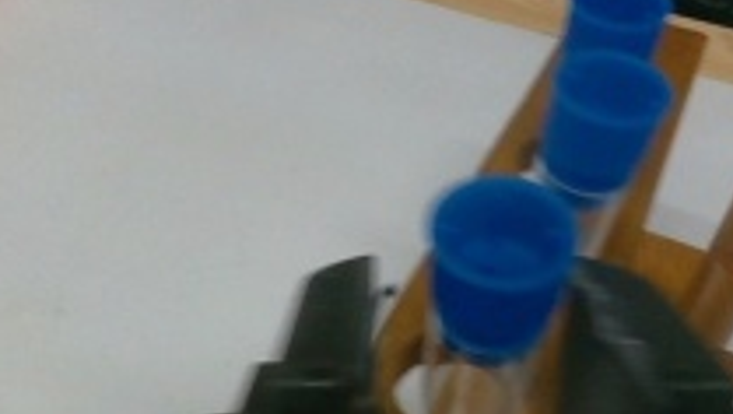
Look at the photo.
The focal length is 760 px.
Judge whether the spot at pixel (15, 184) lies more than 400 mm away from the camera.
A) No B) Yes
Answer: A) No
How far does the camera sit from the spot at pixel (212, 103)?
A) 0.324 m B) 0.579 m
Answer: A) 0.324 m
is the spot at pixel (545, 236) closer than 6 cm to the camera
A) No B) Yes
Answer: A) No
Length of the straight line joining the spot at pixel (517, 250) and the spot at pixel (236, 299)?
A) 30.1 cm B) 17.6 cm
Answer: B) 17.6 cm
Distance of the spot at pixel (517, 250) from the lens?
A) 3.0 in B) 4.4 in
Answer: A) 3.0 in
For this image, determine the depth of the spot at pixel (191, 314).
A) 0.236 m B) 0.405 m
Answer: A) 0.236 m
